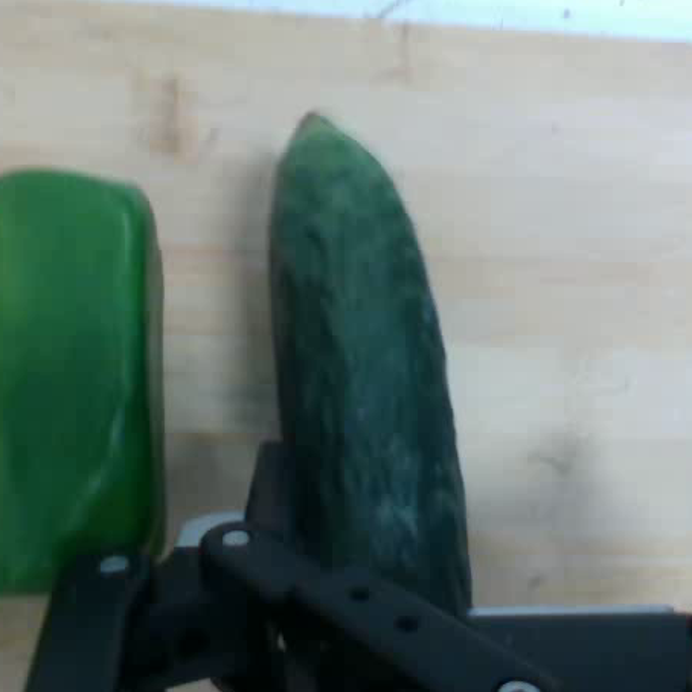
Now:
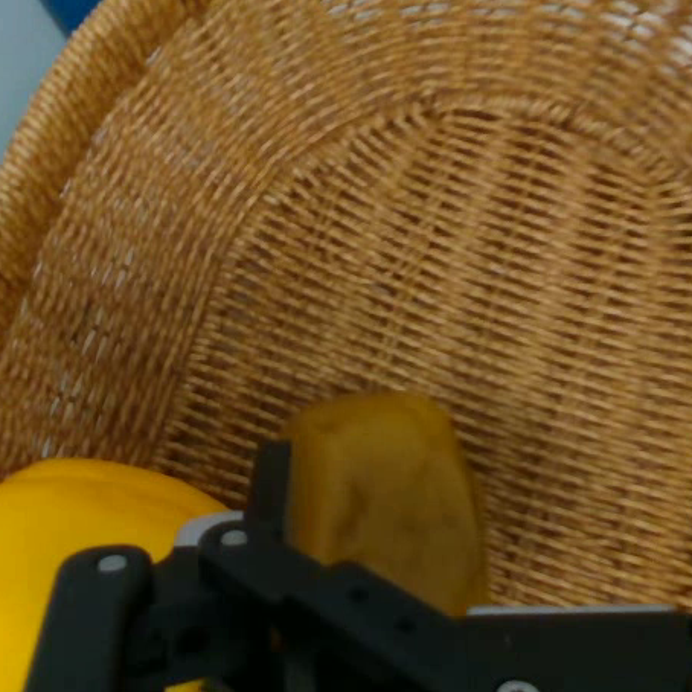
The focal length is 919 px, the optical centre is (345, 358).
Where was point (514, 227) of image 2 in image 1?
out of view
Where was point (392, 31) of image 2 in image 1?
out of view
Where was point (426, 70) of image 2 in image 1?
out of view
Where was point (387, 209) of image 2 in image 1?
out of view
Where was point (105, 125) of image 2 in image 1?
out of view
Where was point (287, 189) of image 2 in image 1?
out of view
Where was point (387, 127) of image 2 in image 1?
out of view
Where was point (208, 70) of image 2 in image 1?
out of view
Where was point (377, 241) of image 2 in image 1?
out of view
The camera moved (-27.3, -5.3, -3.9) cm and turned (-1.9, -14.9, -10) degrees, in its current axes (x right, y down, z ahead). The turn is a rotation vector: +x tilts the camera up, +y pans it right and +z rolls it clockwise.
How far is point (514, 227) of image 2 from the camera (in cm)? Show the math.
In image 1: out of view, so can't triangulate
Depth by eye ~ 30.6 cm
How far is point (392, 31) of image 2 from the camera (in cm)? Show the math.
In image 1: out of view, so can't triangulate
Depth by eye ~ 31.1 cm
